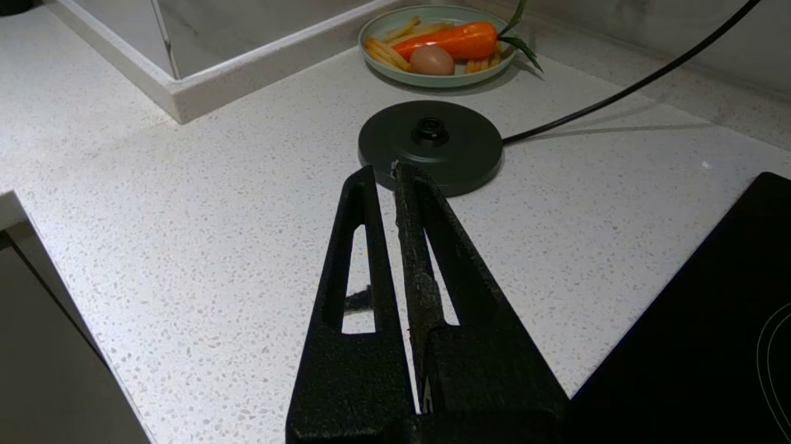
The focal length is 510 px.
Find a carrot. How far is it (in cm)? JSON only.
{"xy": [468, 41], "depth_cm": 57.9}
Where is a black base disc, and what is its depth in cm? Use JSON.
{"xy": [433, 134], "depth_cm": 47.0}
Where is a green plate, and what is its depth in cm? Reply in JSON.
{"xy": [433, 14], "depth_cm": 66.2}
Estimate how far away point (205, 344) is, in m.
0.357
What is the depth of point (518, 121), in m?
0.525
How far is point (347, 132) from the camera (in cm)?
53.1
